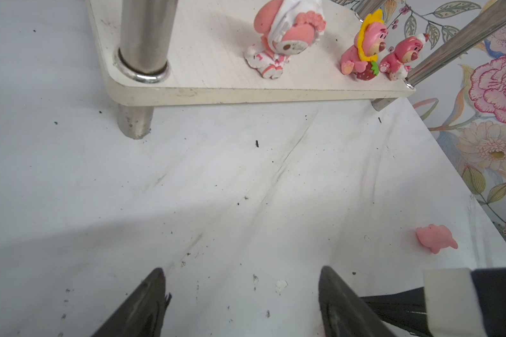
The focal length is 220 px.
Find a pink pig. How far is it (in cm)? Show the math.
Location: (434, 236)
Edges: (433, 224), (439, 250)
Span in pixels = sqrt((439 - 433)^2 + (250 - 224)^2) = 27 px
Real span ≈ 3.5 cm
Distance from the camera = focal length * real span / span in pixels = 220 * 3.5 / 27 = 28.5 cm
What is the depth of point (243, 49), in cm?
18.8
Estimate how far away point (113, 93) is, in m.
0.124
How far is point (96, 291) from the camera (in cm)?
12.4
